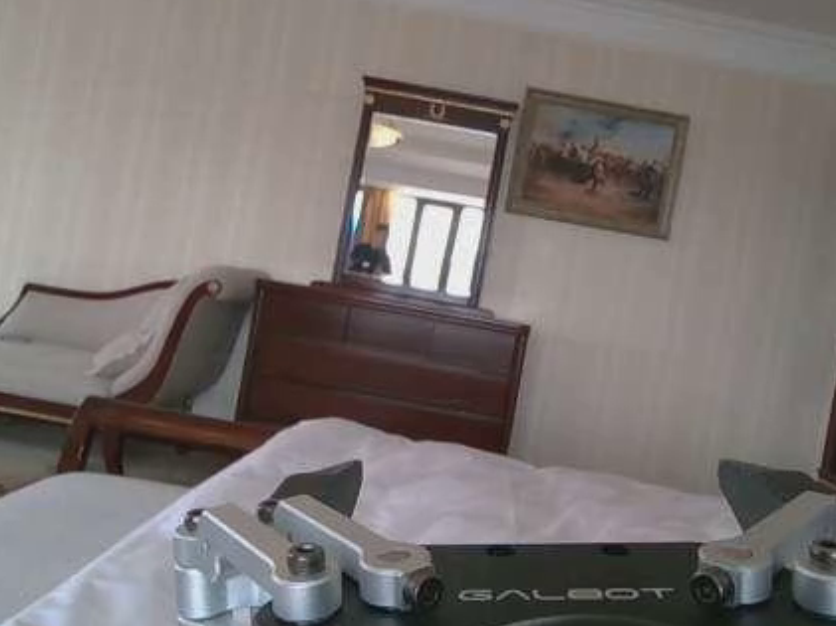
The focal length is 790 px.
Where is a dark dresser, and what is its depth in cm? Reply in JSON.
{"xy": [419, 370], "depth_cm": 323.8}
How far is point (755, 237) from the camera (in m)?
3.75
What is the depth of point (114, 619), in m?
0.70
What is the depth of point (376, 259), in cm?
365.5
